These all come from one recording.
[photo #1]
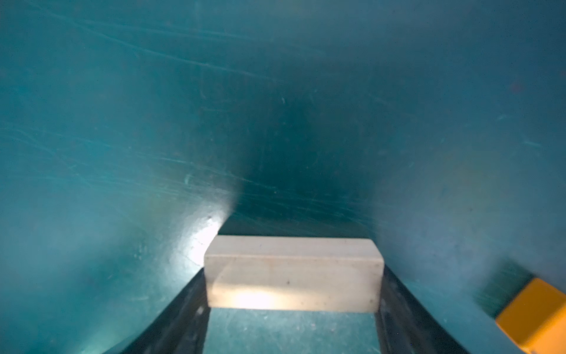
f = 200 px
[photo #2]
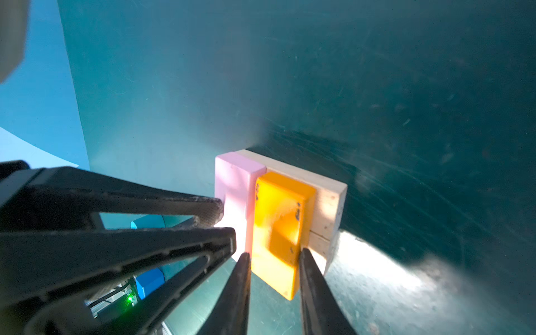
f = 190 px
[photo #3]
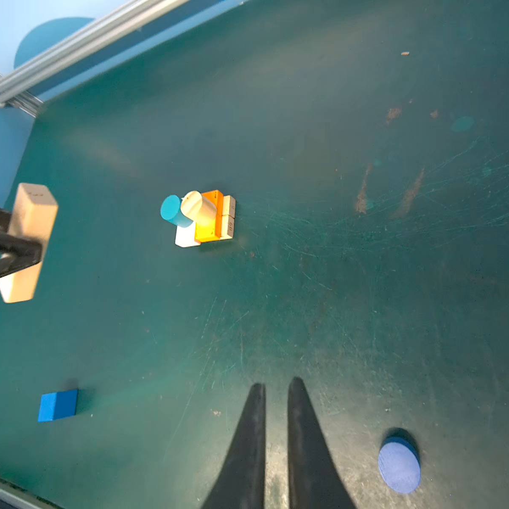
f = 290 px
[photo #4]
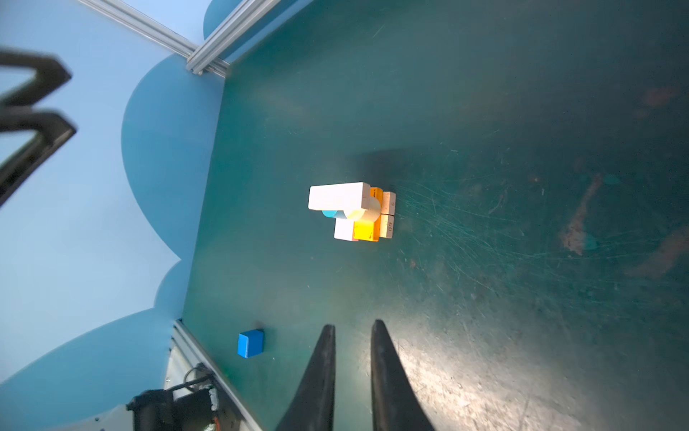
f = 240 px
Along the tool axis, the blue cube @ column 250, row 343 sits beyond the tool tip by 0.194 m.
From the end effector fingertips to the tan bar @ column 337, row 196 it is 0.166 m.
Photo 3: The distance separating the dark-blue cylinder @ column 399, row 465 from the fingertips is 0.192 m.
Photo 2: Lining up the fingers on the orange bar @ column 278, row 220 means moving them 0.005 m right and 0.019 m up.
